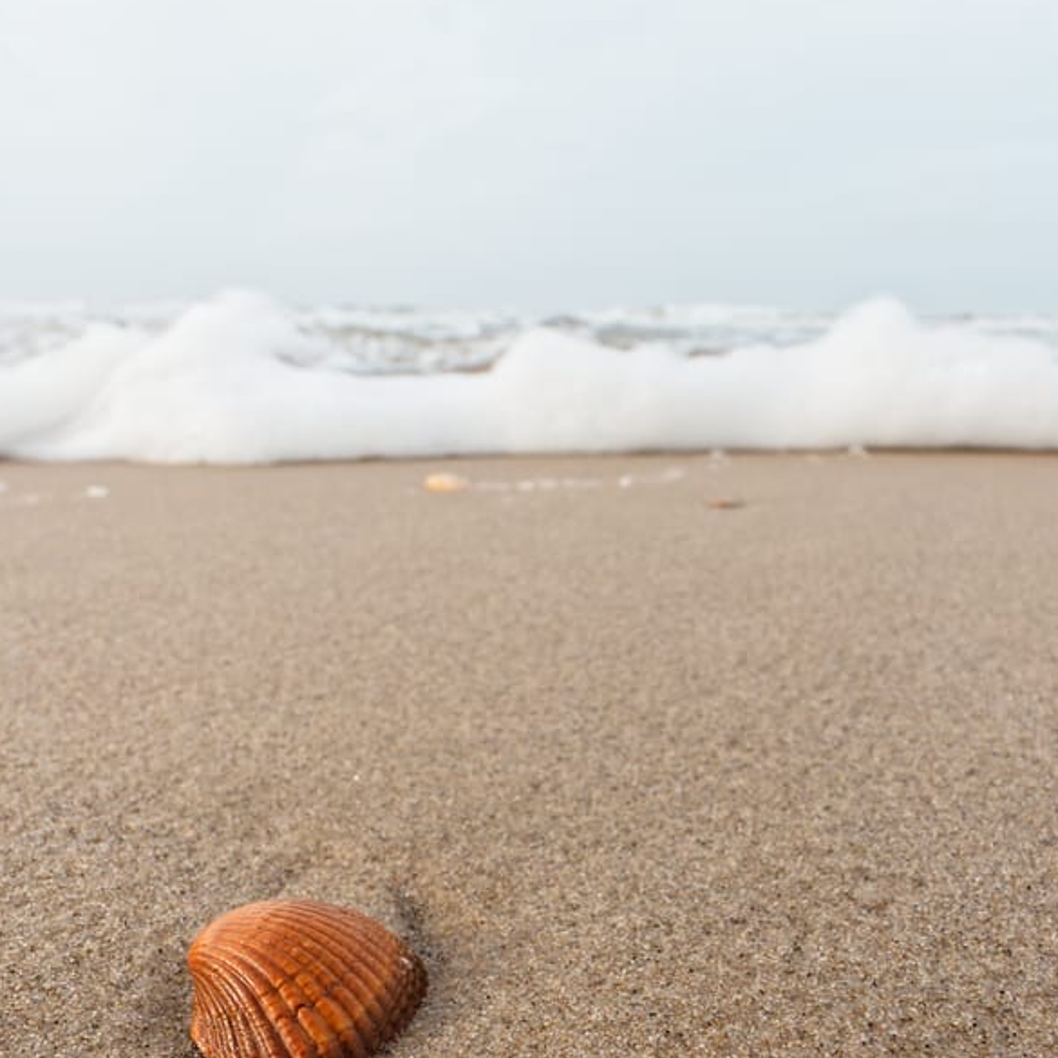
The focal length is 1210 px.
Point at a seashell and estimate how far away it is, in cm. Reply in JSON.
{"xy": [299, 991], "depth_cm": 17.9}
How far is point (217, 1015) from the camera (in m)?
0.178
